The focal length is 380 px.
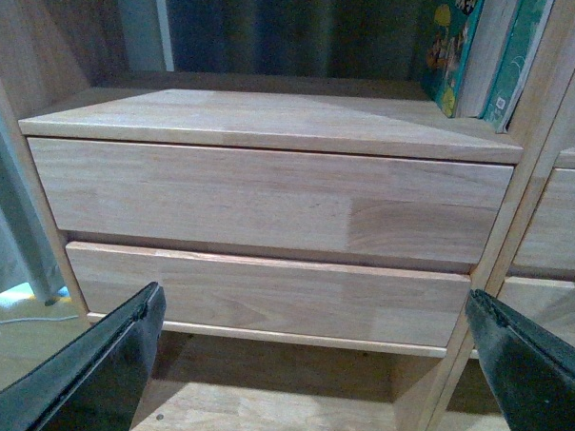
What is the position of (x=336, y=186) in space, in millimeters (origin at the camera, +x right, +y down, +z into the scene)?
(55, -33, 427)

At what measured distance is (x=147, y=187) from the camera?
17.88 inches

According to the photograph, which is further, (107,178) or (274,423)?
(274,423)

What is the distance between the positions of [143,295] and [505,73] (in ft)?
1.53

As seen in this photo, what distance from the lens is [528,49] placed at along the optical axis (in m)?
0.38

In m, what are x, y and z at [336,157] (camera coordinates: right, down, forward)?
(0.052, -0.062, 0.410)

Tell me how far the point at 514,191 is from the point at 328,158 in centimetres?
20.4

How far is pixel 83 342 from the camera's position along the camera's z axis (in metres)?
0.07

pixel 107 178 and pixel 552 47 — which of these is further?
pixel 107 178

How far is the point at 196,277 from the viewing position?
51.9 centimetres

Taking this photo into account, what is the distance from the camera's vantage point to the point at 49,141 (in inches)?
17.25

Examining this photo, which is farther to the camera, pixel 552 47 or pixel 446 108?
pixel 446 108

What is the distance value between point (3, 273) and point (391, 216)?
1235 millimetres

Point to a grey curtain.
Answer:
(1, 225)

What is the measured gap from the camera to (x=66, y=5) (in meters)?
0.51

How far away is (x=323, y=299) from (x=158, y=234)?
235 mm

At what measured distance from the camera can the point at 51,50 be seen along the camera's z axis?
48.7 centimetres

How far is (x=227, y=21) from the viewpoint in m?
0.72
